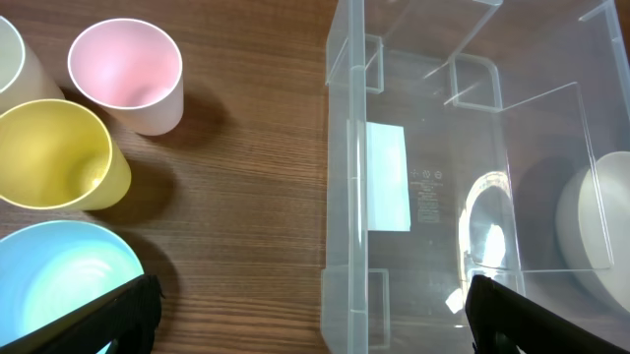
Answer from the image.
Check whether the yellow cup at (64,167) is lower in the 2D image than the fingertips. no
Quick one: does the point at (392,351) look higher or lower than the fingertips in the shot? lower
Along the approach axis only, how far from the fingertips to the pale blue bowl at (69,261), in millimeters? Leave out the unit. 138
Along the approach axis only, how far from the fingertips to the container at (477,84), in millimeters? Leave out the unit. 363
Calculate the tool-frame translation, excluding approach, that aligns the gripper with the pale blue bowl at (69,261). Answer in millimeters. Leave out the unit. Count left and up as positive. [208, -109]
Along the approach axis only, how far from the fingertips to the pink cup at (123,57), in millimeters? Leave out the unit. 215
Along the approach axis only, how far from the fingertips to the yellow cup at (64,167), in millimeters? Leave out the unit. 177
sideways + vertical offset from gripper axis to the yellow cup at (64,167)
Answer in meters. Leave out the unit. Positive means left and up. [0.216, -0.040]
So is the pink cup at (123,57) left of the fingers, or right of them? left
